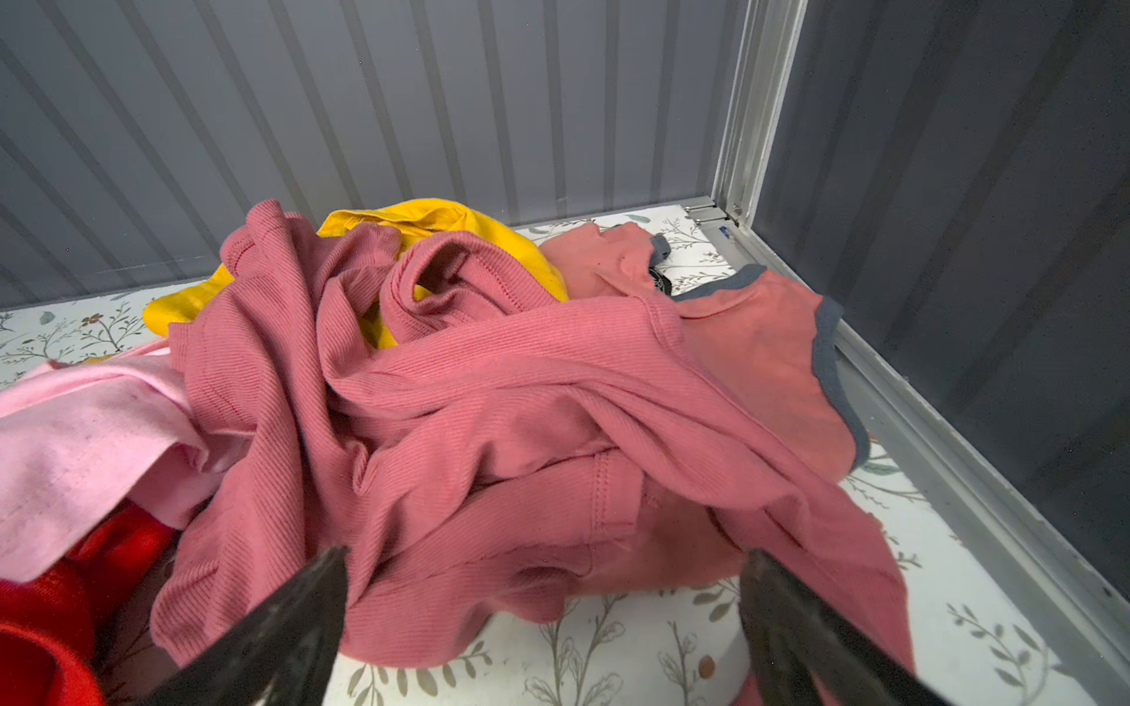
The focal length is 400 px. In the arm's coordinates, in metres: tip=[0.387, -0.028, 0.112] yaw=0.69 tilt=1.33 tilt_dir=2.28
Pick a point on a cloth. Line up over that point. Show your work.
Cloth: pixel (492, 452)
Spot straight below the gripper: (561, 681)
Error right in the image ≈ -0.021 m
Error up in the image ≈ 0.051 m
Image right, in the arm's axes = (cos(yaw), sin(yaw)) = (cos(0.69), sin(0.69)) = (0.771, 0.637)
Image up, in the arm's axes = (-sin(yaw), cos(yaw)) = (-0.637, 0.771)
Move = error right × image right + error up × image up = -0.021 × (0.771, 0.637) + 0.051 × (-0.637, 0.771) = (-0.049, 0.026) m
Goal = tip + move = (0.387, -0.028) + (-0.049, 0.026) = (0.338, -0.002) m
Distance to move = √((-0.049)² + 0.026²) = 0.055 m
Already lined up (within 0.02 m)? 0.055 ≥ 0.02, so no
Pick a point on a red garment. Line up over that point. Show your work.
Red garment: pixel (135, 535)
Spot straight below the gripper: (561, 681)
Error right in the image ≈ -0.199 m
Error up in the image ≈ 0.051 m
Image right, in the arm's axes = (cos(yaw), sin(yaw)) = (cos(0.69), sin(0.69)) = (0.771, 0.637)
Image up, in the arm's axes = (-sin(yaw), cos(yaw)) = (-0.637, 0.771)
Move = error right × image right + error up × image up = -0.199 × (0.771, 0.637) + 0.051 × (-0.637, 0.771) = (-0.186, -0.087) m
Goal = tip + move = (0.387, -0.028) + (-0.186, -0.087) = (0.201, -0.115) m
Distance to move = √((-0.186)² + (-0.087)²) = 0.205 m
Already lined up (within 0.02 m)? 0.205 ≥ 0.02, so no
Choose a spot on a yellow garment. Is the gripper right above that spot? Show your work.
Yellow garment: pixel (421, 216)
Spot straight below the gripper: (561, 681)
Error right in the image ≈ -0.101 m
Error up in the image ≈ 0.275 m
Image right, in the arm's axes = (cos(yaw), sin(yaw)) = (cos(0.69), sin(0.69)) = (0.771, 0.637)
Image up, in the arm's axes = (-sin(yaw), cos(yaw)) = (-0.637, 0.771)
Move = error right × image right + error up × image up = -0.101 × (0.771, 0.637) + 0.275 × (-0.637, 0.771) = (-0.253, 0.148) m
Goal = tip + move = (0.387, -0.028) + (-0.253, 0.148) = (0.134, 0.120) m
Distance to move = √((-0.253)² + 0.148²) = 0.293 m
Lined up (within 0.02 m)? 0.293 ≥ 0.02, so no
